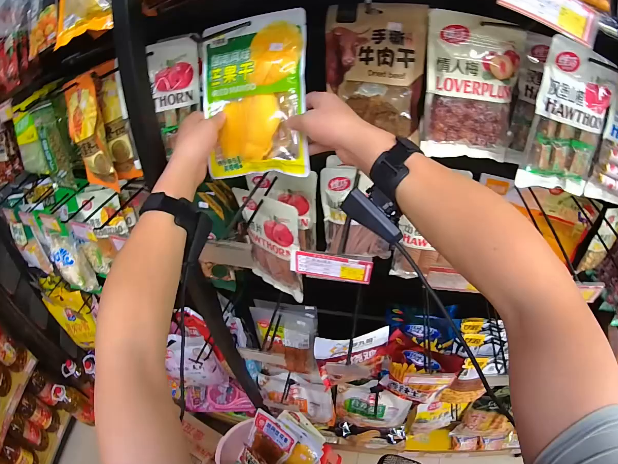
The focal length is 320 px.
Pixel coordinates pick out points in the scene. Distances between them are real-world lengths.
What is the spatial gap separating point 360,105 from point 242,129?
19.2cm

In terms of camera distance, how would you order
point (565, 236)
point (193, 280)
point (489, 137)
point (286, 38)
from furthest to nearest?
point (565, 236), point (193, 280), point (489, 137), point (286, 38)

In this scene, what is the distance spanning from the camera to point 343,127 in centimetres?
32.4

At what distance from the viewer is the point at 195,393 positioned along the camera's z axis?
1.283 metres

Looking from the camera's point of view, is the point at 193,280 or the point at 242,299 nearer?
the point at 193,280

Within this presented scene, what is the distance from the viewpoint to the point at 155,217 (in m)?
0.313

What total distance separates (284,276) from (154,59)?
0.506 metres

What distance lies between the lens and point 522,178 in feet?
1.293

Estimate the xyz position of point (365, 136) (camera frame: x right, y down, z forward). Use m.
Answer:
(0.056, -0.097, 0.307)

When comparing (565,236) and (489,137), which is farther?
(565,236)

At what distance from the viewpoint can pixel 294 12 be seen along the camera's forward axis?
0.373 meters

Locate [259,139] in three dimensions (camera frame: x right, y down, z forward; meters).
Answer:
(-0.075, -0.136, 0.453)

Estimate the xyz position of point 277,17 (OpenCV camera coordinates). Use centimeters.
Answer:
(-5.5, -31.0, 38.2)

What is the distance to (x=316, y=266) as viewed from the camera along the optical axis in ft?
1.321

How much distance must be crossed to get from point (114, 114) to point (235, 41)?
0.955 ft

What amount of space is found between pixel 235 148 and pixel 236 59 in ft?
0.460

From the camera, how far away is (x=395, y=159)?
28.9 cm

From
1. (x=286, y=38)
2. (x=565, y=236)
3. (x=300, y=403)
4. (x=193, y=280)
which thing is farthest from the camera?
(x=300, y=403)

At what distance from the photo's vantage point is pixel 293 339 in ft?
2.524

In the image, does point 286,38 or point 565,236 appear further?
point 565,236

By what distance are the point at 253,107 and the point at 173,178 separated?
0.170m

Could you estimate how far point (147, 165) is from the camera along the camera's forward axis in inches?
15.20

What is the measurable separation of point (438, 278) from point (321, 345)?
38.7cm
